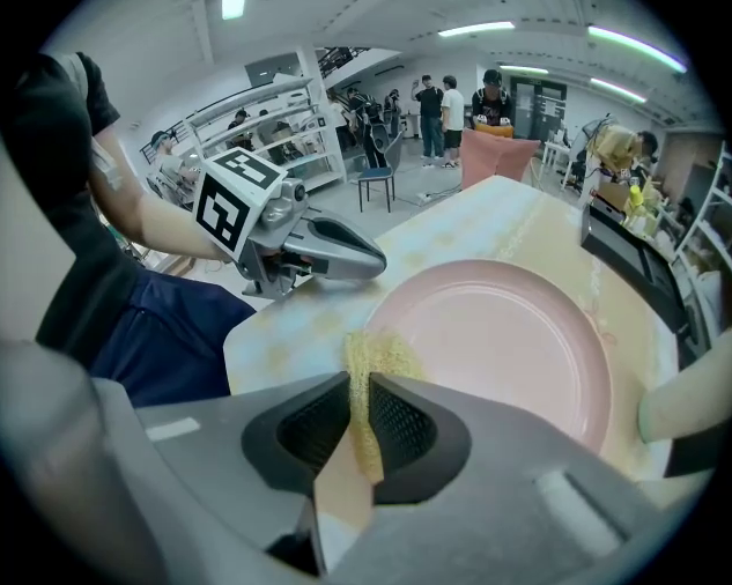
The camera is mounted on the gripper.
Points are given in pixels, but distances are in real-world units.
Q: Now find how far the spot at pixel (421, 192) is from the spot at pixel (242, 170). Tell me briefly.
A: It comes to 251.1 cm.
Q: Distance, the spot at pixel (340, 291) to the spot at pixel (407, 201)? Tell me briefly.
A: Close to 217.0 cm.
Q: Determine the distance from the spot at pixel (264, 290) to the spot at pixel (291, 402). Tell me briefly.
A: approx 17.8 cm
Q: Which is closer: the spot at pixel (421, 192), the spot at pixel (242, 170)? Tell me briefly.
A: The spot at pixel (242, 170) is nearer.
Q: Out of the spot at pixel (422, 234) and the spot at pixel (407, 201), which one is the farther away? Tell me briefly.
A: It would be the spot at pixel (407, 201).
Q: Is the spot at pixel (264, 290) less than 38 cm out from the lens? True or false?
A: True.
Q: I'm trying to tell which is farther from the camera, the spot at pixel (340, 291) or the spot at pixel (291, 402). Tell me briefly.
A: The more distant is the spot at pixel (340, 291).
